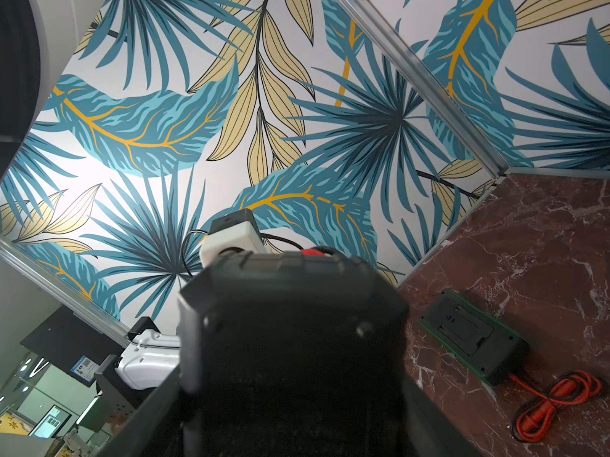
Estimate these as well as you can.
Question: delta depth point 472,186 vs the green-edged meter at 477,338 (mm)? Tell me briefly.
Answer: Something like 310 mm.

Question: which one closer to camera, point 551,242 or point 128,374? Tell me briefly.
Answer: Point 128,374 is in front.

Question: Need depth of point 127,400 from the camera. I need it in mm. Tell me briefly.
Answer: Roughly 338 mm from the viewpoint.

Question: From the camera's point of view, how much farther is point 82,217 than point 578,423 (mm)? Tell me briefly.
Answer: It's 320 mm farther away.

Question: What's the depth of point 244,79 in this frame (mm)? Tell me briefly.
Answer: About 603 mm.

